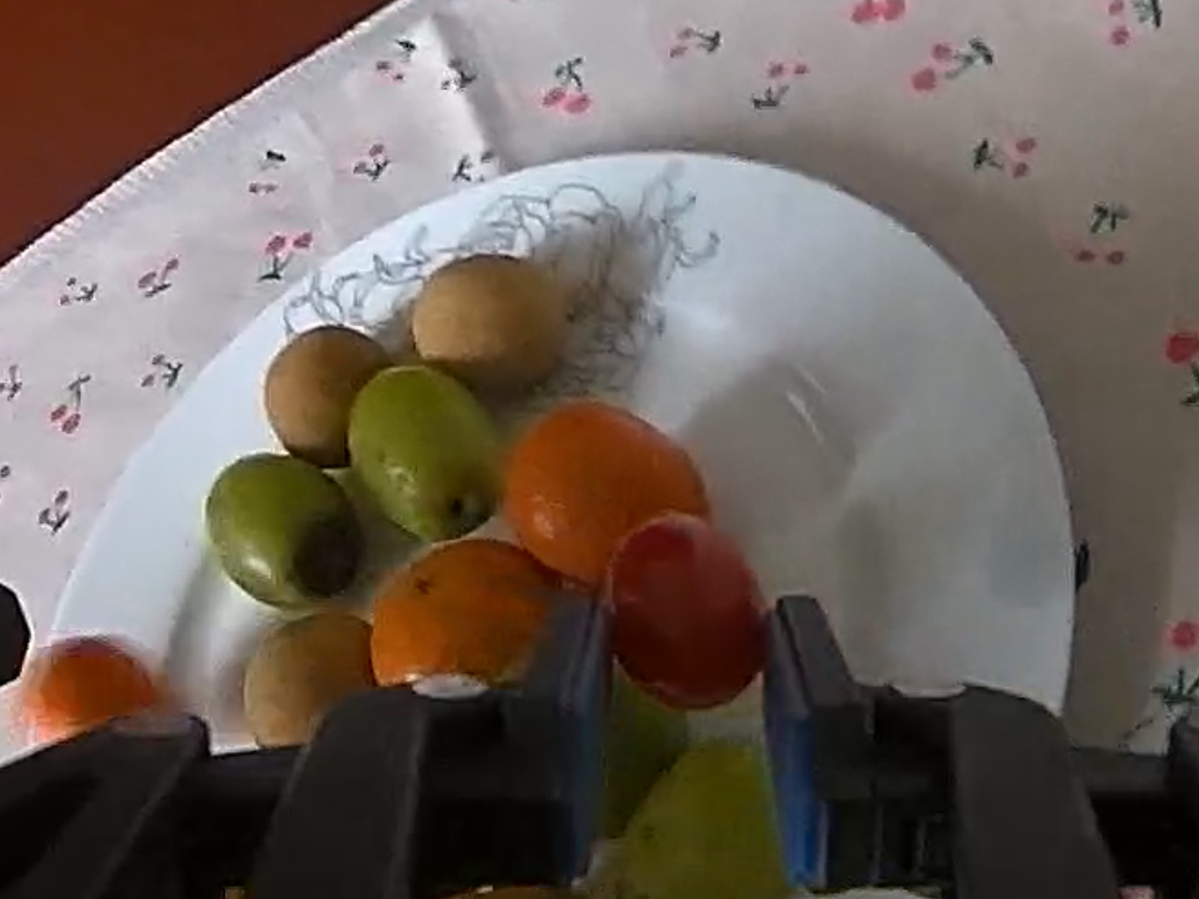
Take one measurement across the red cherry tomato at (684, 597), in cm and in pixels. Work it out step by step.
Real span ≈ 2.0 cm
Edge pixels: (684, 515), (684, 709)
Span in the image = 709 − 515 = 194 px
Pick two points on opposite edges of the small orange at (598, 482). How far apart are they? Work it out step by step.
Real span ≈ 2.9 cm
Edge pixels: (516, 536), (666, 438)
Span in the image = √((666 − 516)² + (536 − 438)²) = 179 px
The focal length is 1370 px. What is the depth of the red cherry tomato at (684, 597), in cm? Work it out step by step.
Distance = focal length × real span ÷ span in the image = 1370 × 2.0 ÷ 194 = 14.1 cm
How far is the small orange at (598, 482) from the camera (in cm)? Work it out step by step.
Distance = focal length × real span ÷ span in the image = 1370 × 2.9 ÷ 179 = 22.2 cm
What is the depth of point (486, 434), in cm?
24.1
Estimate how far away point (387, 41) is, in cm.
36.0
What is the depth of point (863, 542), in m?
0.214
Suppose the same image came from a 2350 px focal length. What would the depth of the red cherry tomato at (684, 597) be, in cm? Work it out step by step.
Distance = focal length × real span ÷ span in the image = 2350 × 2.0 ÷ 194 = 24.2 cm
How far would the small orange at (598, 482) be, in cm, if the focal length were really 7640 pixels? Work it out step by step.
Distance = focal length × real span ÷ span in the image = 7640 × 2.9 ÷ 179 = 123.8 cm
